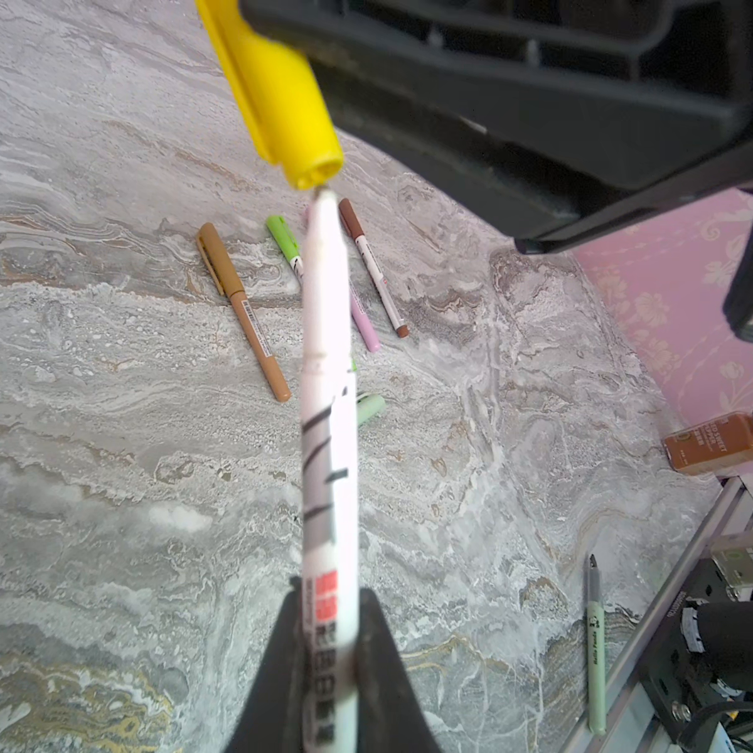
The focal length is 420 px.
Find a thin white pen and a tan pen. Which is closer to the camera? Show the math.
Thin white pen: at (327, 378), depth ≈ 7.3 cm
Tan pen: at (214, 255), depth ≈ 30.7 cm
Compare the depths: 7.3 < 30.7
Closer: thin white pen
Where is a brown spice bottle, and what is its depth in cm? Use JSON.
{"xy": [737, 437], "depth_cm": 46.6}
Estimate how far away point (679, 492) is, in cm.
49.9
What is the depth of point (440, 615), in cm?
28.3
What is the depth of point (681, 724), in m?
0.33
